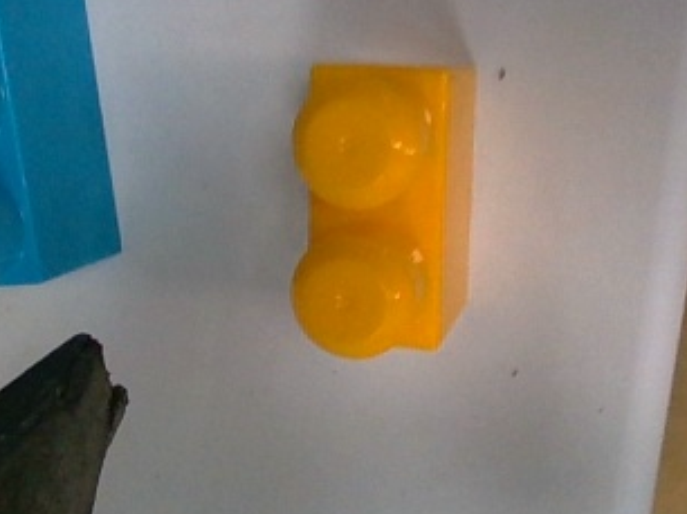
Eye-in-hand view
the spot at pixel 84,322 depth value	10.7 inches
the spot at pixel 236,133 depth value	9.5 inches
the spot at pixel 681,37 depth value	7.9 inches
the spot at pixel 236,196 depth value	9.7 inches
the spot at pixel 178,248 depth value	10.1 inches
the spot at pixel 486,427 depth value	9.4 inches
